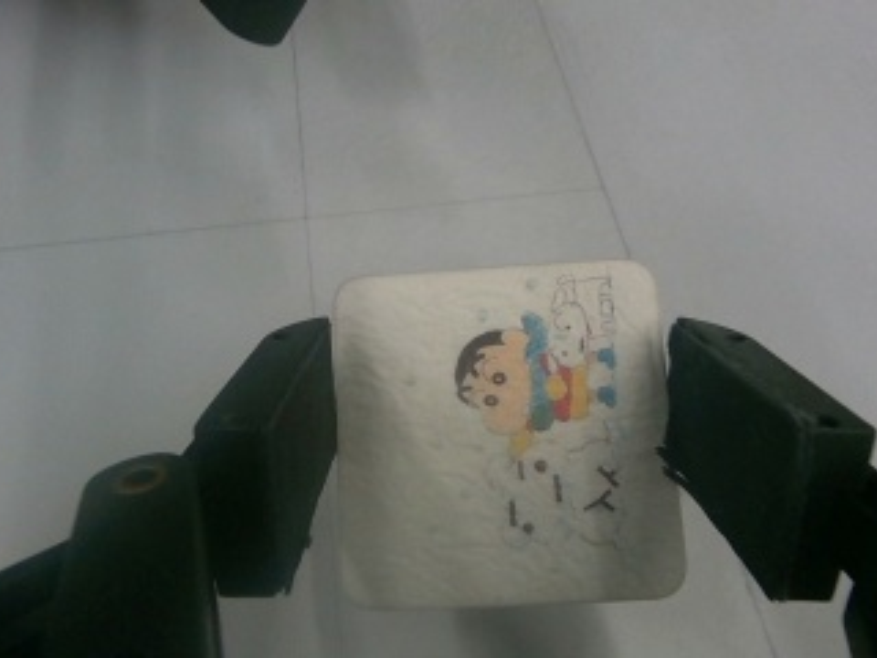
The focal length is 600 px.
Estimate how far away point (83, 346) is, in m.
0.15
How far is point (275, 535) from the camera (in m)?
0.07
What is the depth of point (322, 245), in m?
0.17
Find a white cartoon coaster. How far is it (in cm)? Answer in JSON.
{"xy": [511, 500], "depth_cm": 8.3}
